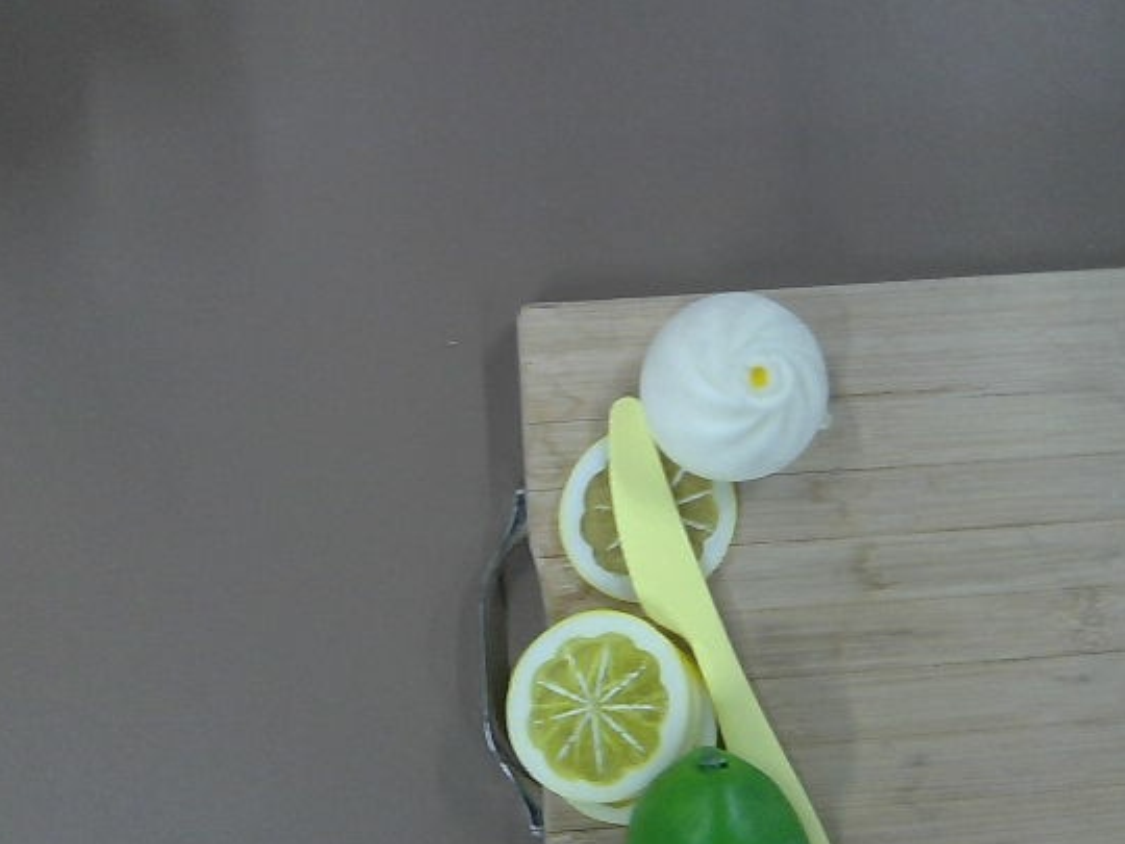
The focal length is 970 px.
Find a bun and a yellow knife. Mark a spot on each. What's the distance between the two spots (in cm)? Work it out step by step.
Bun: pixel (734, 384), depth ≈ 28.9 cm
Yellow knife: pixel (682, 622), depth ≈ 31.4 cm
Offset across the image ≈ 7.7 cm
Depth offset = 31.4 - 28.9 = 2.5 cm
Straight-line distance = sqrt(offset across the image^2 + depth offset^2) = sqrt(7.7^2 + 2.5^2) = 8.1 cm
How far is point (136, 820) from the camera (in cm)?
32.7
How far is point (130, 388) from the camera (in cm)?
33.4
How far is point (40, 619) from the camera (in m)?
0.328
